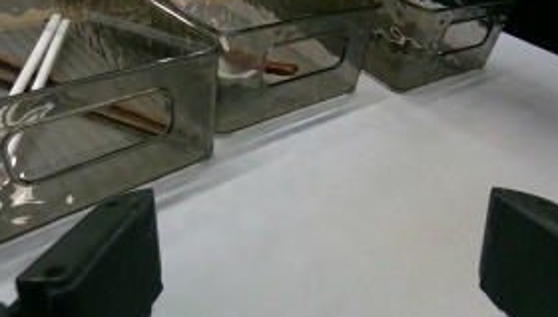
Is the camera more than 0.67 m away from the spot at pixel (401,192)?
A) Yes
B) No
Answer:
B
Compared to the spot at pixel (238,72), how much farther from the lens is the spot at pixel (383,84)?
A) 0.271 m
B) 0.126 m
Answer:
B
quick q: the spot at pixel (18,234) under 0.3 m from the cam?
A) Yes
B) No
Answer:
A
